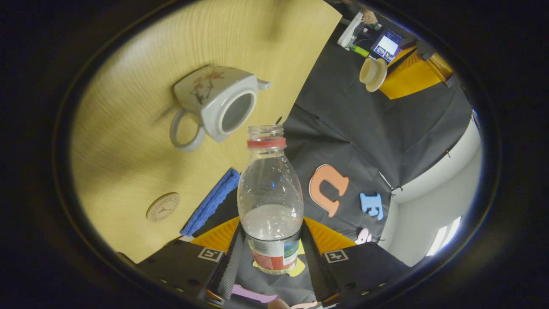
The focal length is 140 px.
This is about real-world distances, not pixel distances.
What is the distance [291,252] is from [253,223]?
5.8cm

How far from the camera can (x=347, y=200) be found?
822 millimetres

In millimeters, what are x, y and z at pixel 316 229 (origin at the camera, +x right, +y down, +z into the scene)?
(37, 74, 101)

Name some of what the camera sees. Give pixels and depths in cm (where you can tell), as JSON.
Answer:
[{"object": "clear water bottle", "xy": [270, 185]}, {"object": "round coaster", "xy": [163, 207], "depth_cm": 20.2}, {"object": "teapot", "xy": [218, 103], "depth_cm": 9.6}]

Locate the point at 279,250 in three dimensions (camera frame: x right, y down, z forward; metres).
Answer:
(0.004, 0.095, 0.094)

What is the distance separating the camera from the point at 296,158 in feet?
2.60

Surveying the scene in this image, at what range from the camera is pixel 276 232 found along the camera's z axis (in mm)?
92

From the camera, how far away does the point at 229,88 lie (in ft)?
0.31

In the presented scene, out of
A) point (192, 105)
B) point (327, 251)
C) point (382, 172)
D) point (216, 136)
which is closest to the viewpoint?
point (327, 251)

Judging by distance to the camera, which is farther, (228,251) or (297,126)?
(297,126)

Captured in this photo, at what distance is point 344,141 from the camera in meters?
1.04

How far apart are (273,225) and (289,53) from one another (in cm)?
37.3

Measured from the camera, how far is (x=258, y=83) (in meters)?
0.14

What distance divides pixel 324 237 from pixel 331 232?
0.034ft

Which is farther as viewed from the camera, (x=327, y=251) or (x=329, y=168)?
(x=329, y=168)

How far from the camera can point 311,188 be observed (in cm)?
74.3

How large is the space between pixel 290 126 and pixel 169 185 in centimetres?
86.7

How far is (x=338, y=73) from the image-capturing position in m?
0.69
